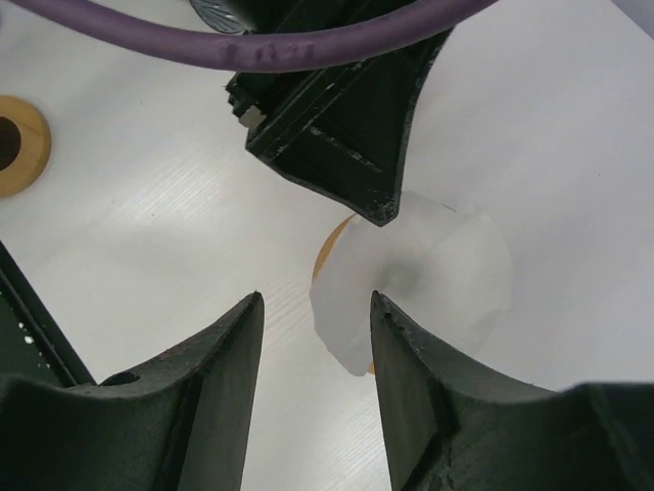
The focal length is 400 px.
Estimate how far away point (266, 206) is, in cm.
43.4
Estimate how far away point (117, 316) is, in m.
0.426
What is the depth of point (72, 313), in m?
0.430
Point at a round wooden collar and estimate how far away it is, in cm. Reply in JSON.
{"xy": [26, 142], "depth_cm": 44.7}
